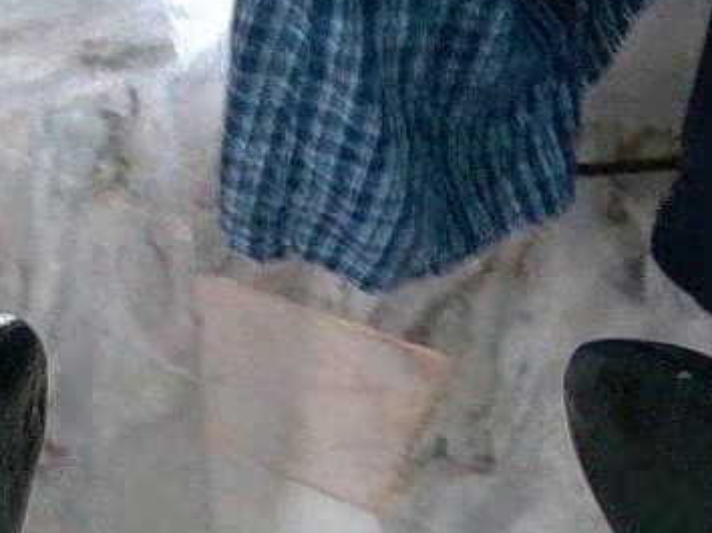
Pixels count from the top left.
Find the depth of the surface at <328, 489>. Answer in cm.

About 82.9 centimetres.

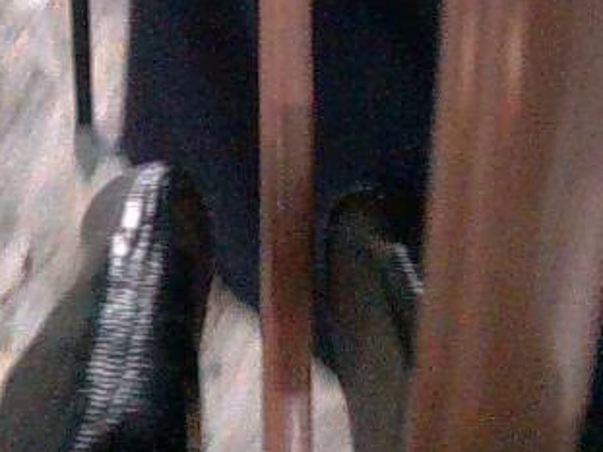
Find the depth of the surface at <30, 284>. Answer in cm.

About 74.0 centimetres.

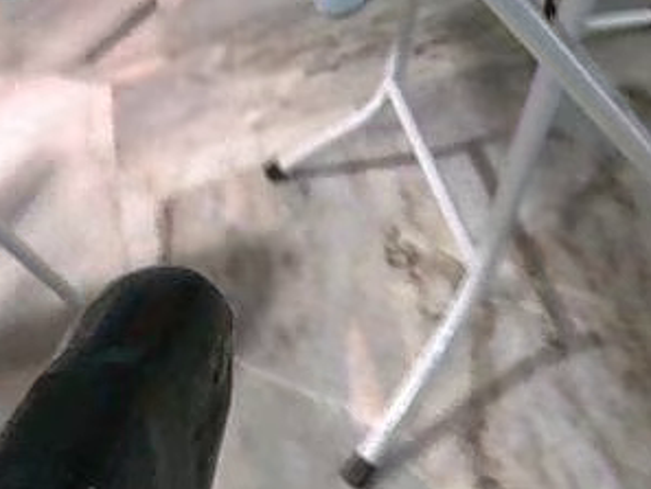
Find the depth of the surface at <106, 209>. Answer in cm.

About 130.4 centimetres.

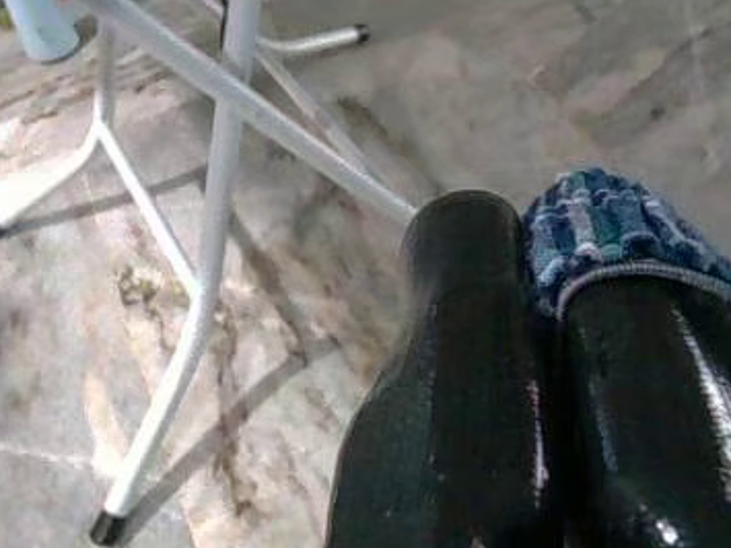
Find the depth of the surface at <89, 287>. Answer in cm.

About 107.3 centimetres.

